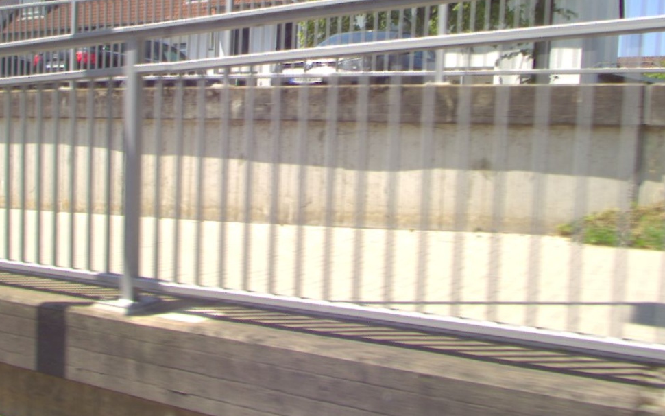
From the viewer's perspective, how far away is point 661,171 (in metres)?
5.98

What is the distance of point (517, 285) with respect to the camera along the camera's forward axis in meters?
4.23

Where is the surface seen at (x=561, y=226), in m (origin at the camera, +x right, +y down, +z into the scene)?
(2.01, 0.14, 6.23)

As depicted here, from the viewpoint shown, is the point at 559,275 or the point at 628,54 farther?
the point at 628,54

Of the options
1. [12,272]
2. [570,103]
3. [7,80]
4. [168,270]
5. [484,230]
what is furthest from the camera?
[484,230]

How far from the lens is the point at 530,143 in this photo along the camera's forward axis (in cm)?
627

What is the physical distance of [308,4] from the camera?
2.60 m

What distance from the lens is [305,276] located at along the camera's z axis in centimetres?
436

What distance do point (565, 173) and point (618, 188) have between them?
0.43 m

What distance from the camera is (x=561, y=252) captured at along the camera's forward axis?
17.8 feet

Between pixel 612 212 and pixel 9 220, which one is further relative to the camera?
pixel 612 212

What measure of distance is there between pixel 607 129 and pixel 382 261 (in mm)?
2561

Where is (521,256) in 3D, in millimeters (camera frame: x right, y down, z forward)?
(1409, 346, 5275)

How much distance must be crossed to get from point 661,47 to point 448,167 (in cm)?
201

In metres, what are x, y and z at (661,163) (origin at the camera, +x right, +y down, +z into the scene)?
(2.76, -0.37, 5.97)

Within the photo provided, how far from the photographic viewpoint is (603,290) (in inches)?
163

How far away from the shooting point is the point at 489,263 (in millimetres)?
4957

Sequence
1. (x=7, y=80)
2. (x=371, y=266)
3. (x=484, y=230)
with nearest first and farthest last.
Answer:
(x=7, y=80) < (x=371, y=266) < (x=484, y=230)

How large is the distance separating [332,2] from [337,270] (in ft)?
8.02

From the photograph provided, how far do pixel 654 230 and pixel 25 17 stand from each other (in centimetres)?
796

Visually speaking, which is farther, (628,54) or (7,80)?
(628,54)

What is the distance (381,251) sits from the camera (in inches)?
217

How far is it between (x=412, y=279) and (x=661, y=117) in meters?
2.93
